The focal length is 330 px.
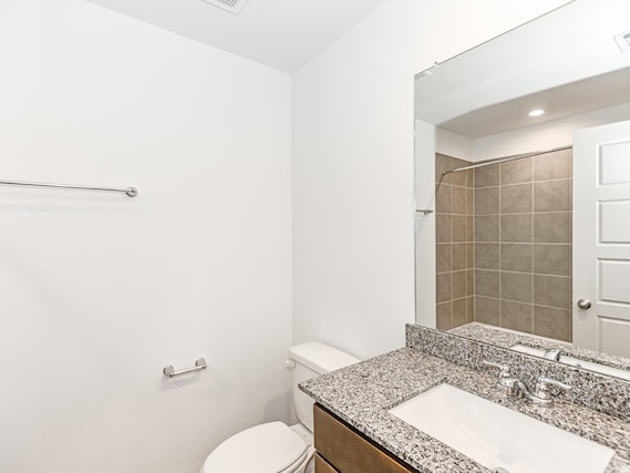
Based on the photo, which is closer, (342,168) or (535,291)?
(535,291)

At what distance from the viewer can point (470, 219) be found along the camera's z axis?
1145 mm

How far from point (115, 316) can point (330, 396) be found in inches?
41.6

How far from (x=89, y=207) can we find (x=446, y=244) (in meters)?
1.45

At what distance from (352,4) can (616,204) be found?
1.21 meters

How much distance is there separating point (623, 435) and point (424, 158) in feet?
3.11

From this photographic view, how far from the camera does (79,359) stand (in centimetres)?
136

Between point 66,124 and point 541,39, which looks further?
point 66,124

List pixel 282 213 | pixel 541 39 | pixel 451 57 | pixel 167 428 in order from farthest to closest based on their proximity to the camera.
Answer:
pixel 282 213
pixel 167 428
pixel 451 57
pixel 541 39

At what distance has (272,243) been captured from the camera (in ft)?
6.22

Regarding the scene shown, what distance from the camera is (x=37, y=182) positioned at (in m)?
1.28

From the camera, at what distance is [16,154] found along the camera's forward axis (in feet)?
4.11

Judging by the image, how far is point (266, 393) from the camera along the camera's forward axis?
1853 millimetres

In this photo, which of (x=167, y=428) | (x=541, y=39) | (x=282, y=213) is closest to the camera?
(x=541, y=39)

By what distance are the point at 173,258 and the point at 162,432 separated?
2.64 feet

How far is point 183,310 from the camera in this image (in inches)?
62.7

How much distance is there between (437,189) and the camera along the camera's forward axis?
123 cm

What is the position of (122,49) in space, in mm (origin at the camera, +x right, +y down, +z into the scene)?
(-845, -822, 1452)

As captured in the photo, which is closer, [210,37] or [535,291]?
[535,291]

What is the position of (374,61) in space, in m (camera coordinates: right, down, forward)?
(0.26, -0.76, 1.42)

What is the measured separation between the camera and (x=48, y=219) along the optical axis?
131 cm

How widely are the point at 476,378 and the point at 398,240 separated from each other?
56 centimetres

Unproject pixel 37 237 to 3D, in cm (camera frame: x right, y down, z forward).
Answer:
(-107, 0, 128)
